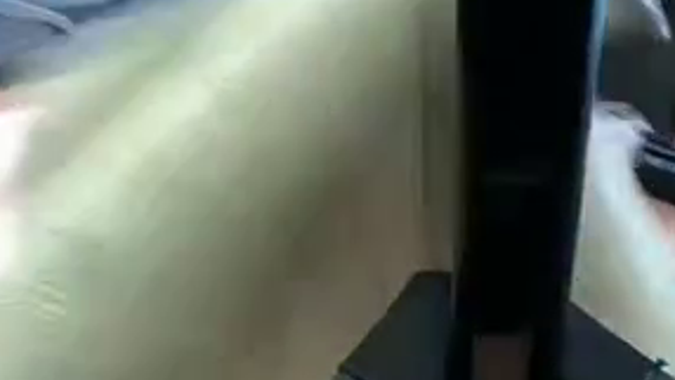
(1) What distance separates point (503, 374) from the camera, in centimetres?
Solution: 8 cm
(2) What's the depth to the black phone @ (513, 60), in centimetres?
Solution: 6 cm
(3) What's the distance from my viewpoint to point (76, 3), in centimetres?
Solution: 330 cm
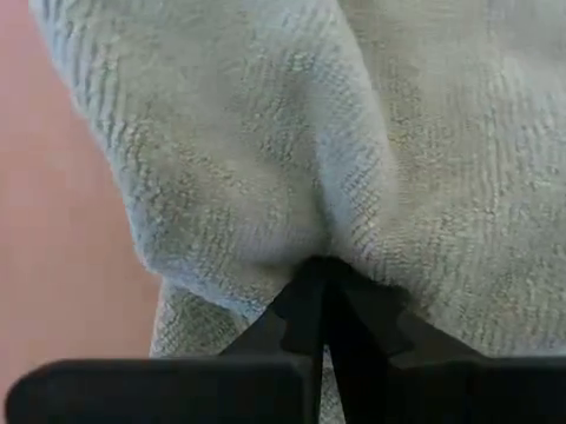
(4) What distance separates the cloth @ (349, 212) from the camera, in centimetres?
Solution: 9 cm
(5) What's the depth to point (484, 126), in centimetres?
Solution: 10 cm
(6) What's the distance from my viewpoint to point (334, 240), in centimetres?
Solution: 10 cm
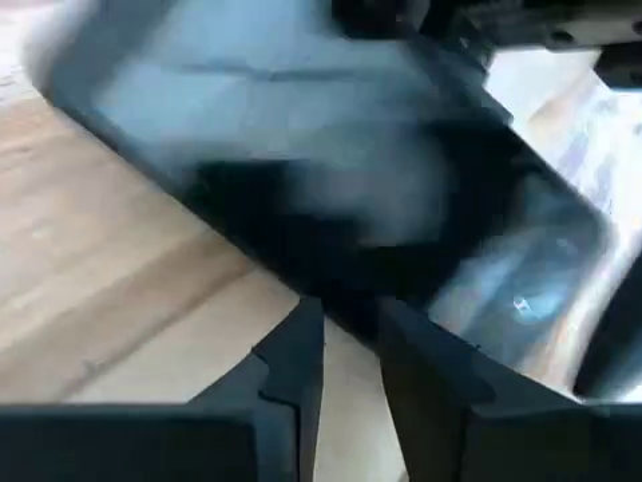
(7) What distance separates point (626, 55) from the camera, in centimetres?
Solution: 12 cm
(8) What's the depth to the phone @ (324, 174), in centimetres?
Solution: 12 cm
(9) What's the distance from my viewpoint to point (167, 102), in centimetres?
Solution: 12 cm
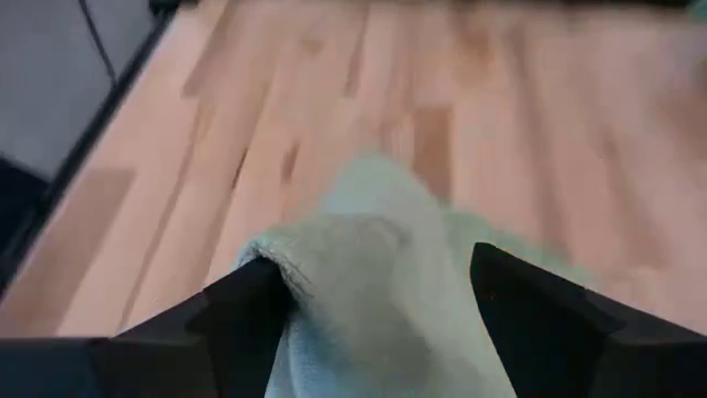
(10) What distance separates point (145, 117) from the camera, in centimetres?
Solution: 34 cm
(11) What's the depth to point (645, 202), in centimetres?
Solution: 29 cm
(12) What's the distance from my viewpoint to point (145, 317), in centimetres?
Solution: 24 cm
